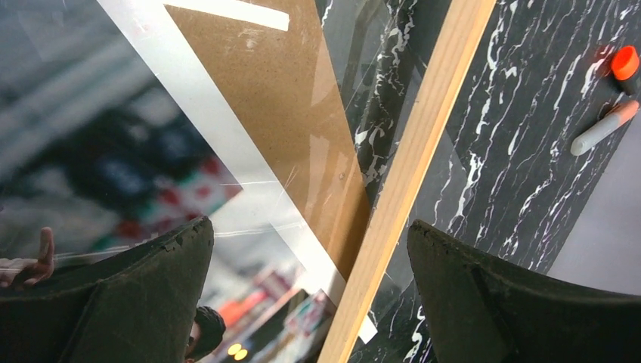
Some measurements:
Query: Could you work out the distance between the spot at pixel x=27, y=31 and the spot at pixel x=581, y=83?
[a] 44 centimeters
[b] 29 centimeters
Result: a
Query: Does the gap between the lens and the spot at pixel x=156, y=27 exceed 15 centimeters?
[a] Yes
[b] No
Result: b
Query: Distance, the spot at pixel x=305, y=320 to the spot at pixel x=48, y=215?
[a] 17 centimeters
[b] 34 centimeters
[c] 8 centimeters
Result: a
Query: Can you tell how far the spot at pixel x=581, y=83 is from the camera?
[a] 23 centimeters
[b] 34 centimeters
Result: b
